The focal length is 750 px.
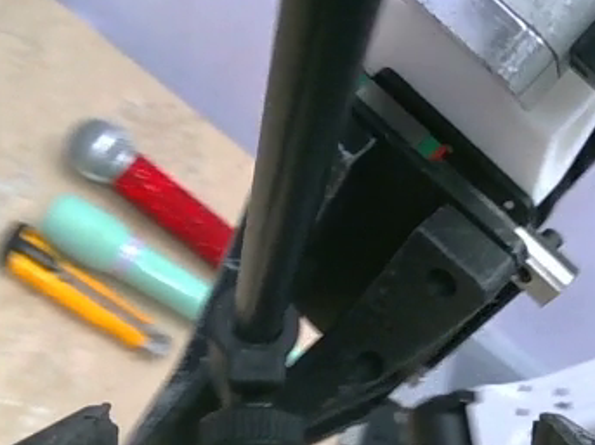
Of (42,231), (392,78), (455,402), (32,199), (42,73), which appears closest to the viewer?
(392,78)

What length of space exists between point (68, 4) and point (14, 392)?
43.0cm

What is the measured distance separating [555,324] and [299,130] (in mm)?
820

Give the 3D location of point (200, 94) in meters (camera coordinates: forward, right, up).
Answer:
(0.803, -0.098, 0.131)

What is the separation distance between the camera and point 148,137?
0.719m

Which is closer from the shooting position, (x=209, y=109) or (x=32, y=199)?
(x=32, y=199)

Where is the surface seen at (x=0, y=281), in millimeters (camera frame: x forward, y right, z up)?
(553, -211, -44)

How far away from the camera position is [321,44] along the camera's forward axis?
0.245 ft

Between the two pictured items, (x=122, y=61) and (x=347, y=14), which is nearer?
(x=347, y=14)

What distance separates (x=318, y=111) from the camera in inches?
3.32

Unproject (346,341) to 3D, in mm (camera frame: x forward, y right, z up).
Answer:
(181, 12, -29)

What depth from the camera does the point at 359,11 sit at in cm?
7.1

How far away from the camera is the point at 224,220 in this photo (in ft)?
2.193

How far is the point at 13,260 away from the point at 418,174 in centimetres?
45.0

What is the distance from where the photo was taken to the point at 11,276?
56.0 centimetres

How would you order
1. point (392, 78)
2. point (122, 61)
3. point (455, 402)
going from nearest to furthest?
point (392, 78) → point (455, 402) → point (122, 61)

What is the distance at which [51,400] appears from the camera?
20.58 inches

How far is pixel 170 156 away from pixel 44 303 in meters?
0.213

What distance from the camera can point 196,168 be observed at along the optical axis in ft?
2.400

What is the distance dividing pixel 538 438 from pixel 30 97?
613 mm

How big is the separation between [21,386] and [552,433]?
0.462 meters

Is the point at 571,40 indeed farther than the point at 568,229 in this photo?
No

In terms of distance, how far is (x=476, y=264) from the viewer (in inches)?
6.22
